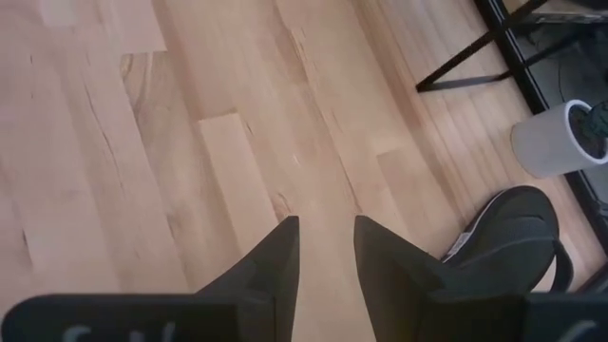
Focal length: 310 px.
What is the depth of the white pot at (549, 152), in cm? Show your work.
Actual size ≈ 9.0 cm
Opposite edges: (545, 111), (568, 172)
Apparent size = √((568 − 545)² + (172 − 111)²) = 65 px
Distance from the camera = focal length × actual size ÷ apparent size = 310 × 9.0 ÷ 65 = 42.9 cm
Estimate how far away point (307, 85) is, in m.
0.354
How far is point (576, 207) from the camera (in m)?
0.478
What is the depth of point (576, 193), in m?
0.484
